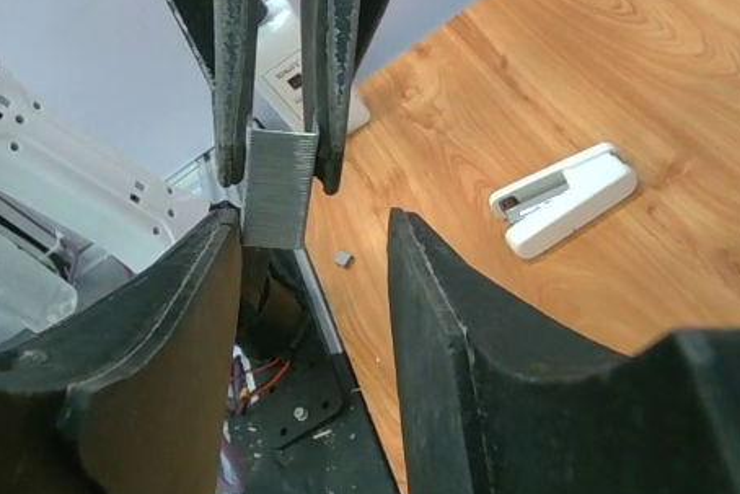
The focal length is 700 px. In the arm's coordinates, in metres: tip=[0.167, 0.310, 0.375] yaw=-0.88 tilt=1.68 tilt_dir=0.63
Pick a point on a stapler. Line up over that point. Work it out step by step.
Stapler: at (551, 202)
Where the gripper would land: (309, 224)
Gap right in the picture ≈ 0.013 m
Gap up in the picture ≈ 0.258 m
Picture right, in the arm's axes = (cos(yaw), sin(yaw)) = (cos(-0.88), sin(-0.88)) = (0.637, -0.771)
Picture up, in the arm's axes = (-sin(yaw), cos(yaw)) = (0.771, 0.637)
Move = gap right × picture right + gap up × picture up = 0.013 × (0.637, -0.771) + 0.258 × (0.771, 0.637) = (0.207, 0.154) m
Goal = tip + move = (0.167, 0.310) + (0.207, 0.154) = (0.374, 0.464) m
Length of the move = √(0.207² + 0.154²) = 0.258 m
Lined up before the move (within 0.02 m)? 0.258 ≥ 0.02, so no
